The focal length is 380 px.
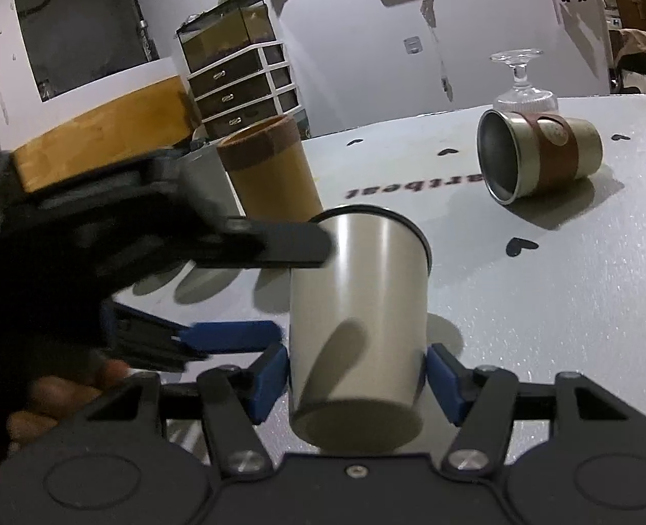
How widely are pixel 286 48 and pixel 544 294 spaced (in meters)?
1.355

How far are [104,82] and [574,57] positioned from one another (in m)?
1.646

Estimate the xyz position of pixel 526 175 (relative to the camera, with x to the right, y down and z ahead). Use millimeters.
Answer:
(155, -67, 256)

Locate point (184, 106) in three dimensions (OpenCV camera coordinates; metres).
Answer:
(-0.628, -0.682, 1.506)

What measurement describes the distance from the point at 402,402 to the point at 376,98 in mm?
1303

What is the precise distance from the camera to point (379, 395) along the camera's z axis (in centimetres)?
10.8

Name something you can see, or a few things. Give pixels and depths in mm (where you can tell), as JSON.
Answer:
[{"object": "banded metal cup", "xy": [538, 159], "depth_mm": 252}, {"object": "brown tumbler", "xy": [271, 175], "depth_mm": 297}, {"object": "white table", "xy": [607, 312], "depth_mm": 165}, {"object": "inverted wine glass", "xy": [520, 78]}, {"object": "beige cup", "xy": [360, 327], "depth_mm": 117}]

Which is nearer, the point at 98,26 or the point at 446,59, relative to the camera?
the point at 446,59

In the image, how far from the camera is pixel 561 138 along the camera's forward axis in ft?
0.819

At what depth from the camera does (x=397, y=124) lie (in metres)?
0.661

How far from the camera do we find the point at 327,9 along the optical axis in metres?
1.107

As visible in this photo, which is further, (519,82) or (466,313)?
(519,82)

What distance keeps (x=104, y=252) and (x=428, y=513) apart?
0.108 m

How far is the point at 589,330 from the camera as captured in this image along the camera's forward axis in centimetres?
16.2

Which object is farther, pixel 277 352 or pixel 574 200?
pixel 574 200

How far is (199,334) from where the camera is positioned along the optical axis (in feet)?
0.664

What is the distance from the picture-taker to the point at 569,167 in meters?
0.258

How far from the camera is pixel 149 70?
1344 mm
